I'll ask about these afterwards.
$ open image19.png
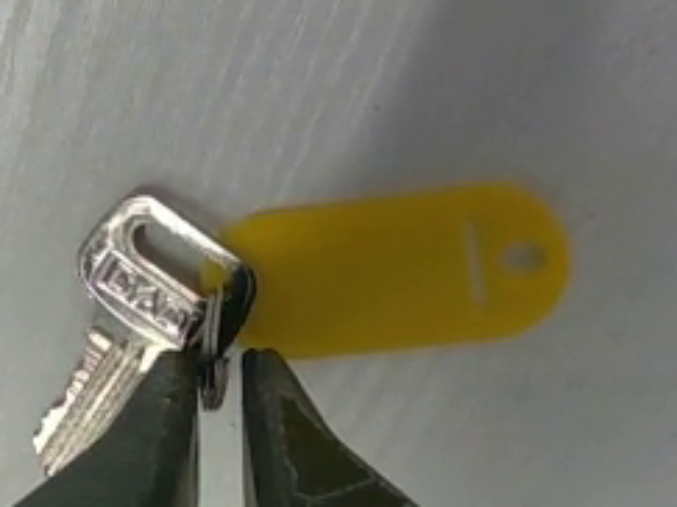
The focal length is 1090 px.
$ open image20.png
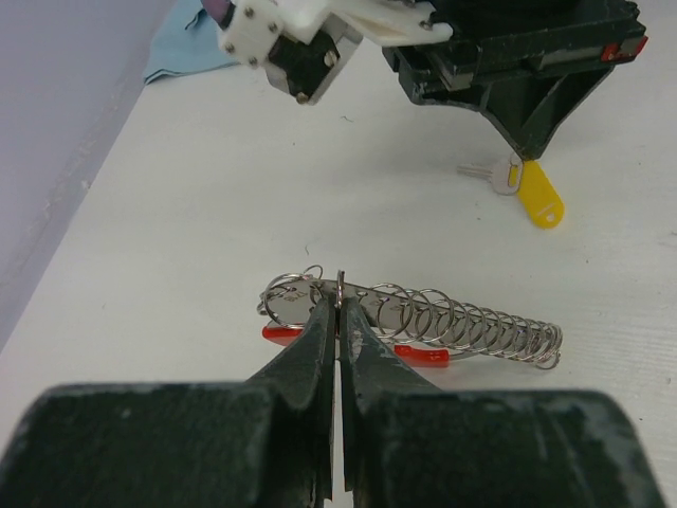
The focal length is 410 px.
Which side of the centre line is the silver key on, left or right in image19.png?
Left
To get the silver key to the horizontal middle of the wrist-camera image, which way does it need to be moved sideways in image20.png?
Left
